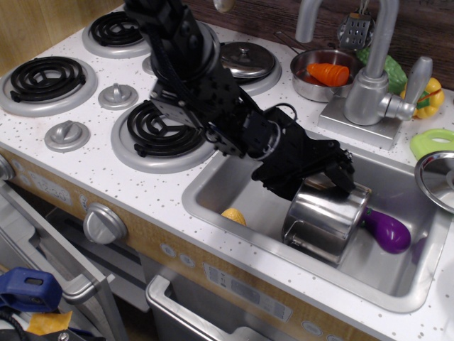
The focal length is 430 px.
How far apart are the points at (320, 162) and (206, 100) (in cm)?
16.9
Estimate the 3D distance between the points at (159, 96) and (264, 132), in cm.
12.1
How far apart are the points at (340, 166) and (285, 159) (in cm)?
5.4
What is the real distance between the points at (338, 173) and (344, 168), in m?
0.010
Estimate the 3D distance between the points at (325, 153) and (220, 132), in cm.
10.9
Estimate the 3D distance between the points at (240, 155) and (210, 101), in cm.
9.6
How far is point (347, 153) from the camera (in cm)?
41.2
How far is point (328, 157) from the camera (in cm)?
41.2
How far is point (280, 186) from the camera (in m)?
0.451
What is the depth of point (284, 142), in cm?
40.1
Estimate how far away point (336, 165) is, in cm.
40.6
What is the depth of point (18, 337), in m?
0.263
